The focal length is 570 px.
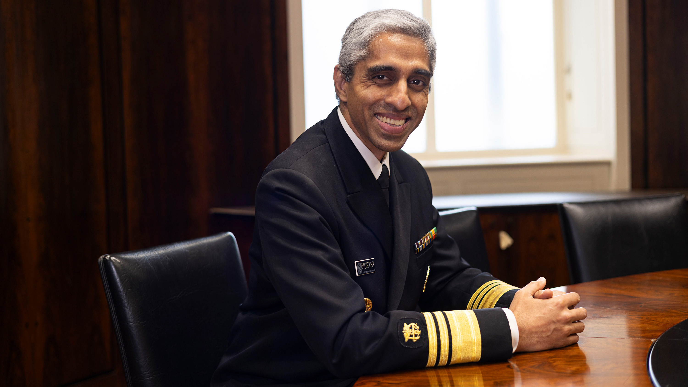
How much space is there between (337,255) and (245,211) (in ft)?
6.62

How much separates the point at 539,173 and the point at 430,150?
0.76 meters

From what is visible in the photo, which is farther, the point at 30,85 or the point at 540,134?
the point at 540,134

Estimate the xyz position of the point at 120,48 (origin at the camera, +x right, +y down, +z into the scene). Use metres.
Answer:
(-1.12, -0.73, 2.87)

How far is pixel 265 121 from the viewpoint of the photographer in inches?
138

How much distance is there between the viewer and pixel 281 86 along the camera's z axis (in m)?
3.54

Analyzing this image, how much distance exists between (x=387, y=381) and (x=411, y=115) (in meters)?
0.62

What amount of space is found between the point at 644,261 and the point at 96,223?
7.81 feet

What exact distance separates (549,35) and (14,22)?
3.36 meters

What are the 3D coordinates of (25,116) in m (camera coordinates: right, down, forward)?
(-1.40, -0.34, 2.52)

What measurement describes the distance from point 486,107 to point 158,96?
231 centimetres

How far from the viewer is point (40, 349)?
2557 mm

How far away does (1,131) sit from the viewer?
8.00 feet

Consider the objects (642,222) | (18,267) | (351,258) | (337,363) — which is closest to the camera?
(337,363)

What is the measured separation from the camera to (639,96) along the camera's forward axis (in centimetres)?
364

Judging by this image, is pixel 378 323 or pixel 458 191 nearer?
pixel 378 323

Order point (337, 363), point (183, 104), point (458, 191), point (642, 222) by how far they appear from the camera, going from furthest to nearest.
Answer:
point (458, 191) > point (183, 104) > point (642, 222) > point (337, 363)

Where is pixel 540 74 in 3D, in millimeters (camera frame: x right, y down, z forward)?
(1417, -861, 4129)

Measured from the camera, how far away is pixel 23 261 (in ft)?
8.19

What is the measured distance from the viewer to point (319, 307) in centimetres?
104

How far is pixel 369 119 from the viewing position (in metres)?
1.29

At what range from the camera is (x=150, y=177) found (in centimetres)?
301

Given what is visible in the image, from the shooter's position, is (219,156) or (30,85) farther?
(219,156)
